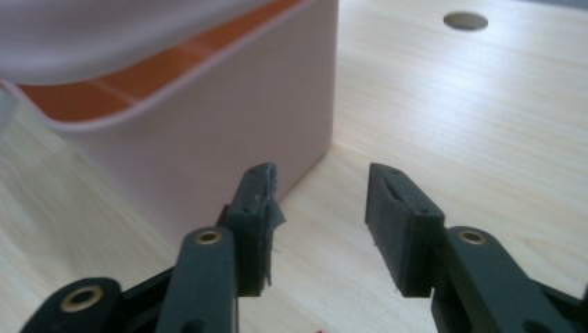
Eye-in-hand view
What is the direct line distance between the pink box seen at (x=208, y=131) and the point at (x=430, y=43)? 317 millimeters
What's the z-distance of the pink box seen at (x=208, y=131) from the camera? 116 millimeters
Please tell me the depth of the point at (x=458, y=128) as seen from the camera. 255 millimeters
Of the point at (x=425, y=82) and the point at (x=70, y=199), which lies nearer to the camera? the point at (x=70, y=199)
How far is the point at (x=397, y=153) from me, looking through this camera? 243 millimeters
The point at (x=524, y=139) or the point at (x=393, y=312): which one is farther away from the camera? the point at (x=524, y=139)
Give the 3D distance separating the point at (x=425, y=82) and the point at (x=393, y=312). 221 millimeters
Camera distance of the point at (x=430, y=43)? 339 millimeters
